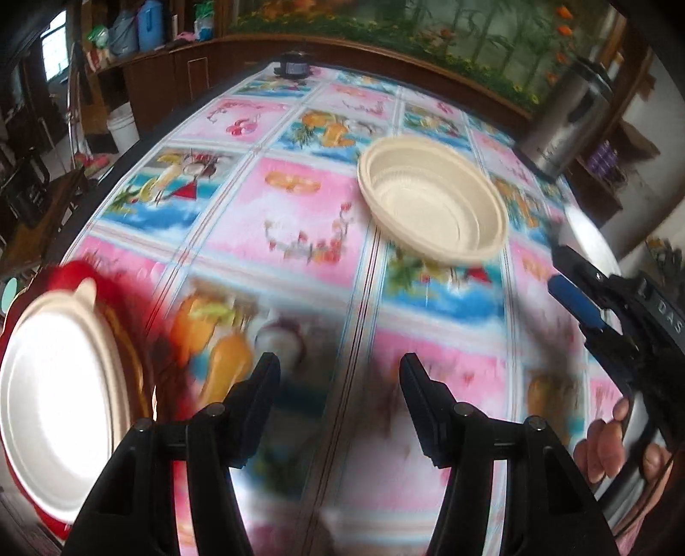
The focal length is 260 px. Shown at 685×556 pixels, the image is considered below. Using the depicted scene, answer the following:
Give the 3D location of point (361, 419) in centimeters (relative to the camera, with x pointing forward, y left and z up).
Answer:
(15.1, -1.4, -8.1)

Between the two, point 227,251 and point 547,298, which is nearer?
point 227,251

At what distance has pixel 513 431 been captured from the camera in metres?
0.064

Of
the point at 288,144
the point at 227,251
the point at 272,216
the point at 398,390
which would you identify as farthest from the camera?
the point at 288,144

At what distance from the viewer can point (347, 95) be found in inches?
14.52

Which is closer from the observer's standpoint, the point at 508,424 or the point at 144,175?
the point at 508,424

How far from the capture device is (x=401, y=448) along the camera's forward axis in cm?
14.5

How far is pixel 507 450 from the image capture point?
6.0cm

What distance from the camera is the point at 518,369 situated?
18.5 centimetres

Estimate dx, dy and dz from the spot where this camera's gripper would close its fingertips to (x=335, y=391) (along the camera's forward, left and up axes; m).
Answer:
(0.026, 0.003, -0.029)

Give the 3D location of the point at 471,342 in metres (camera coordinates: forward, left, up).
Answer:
(0.190, -0.106, -0.042)

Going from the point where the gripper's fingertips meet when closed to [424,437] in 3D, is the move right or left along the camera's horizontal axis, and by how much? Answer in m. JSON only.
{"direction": "right", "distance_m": 0.029}

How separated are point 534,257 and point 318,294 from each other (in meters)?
0.268

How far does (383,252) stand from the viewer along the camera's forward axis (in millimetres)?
214

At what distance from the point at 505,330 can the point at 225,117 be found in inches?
16.54

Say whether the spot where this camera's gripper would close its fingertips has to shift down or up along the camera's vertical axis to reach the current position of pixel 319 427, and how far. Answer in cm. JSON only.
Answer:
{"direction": "down", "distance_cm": 4.9}

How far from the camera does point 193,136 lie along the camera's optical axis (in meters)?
0.255

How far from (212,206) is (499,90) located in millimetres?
1369

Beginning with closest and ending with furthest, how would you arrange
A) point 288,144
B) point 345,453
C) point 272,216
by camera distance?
1. point 345,453
2. point 272,216
3. point 288,144

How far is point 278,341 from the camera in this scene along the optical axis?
6.53 inches

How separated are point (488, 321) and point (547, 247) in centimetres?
19.4

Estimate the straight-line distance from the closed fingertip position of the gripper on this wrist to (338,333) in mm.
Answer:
45

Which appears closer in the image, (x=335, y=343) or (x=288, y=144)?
(x=335, y=343)

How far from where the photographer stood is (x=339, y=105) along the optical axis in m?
0.337

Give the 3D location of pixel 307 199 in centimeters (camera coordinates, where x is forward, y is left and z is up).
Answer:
(22.8, 2.9, 8.2)

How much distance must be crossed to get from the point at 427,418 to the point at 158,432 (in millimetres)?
91

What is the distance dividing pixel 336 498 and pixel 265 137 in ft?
1.146
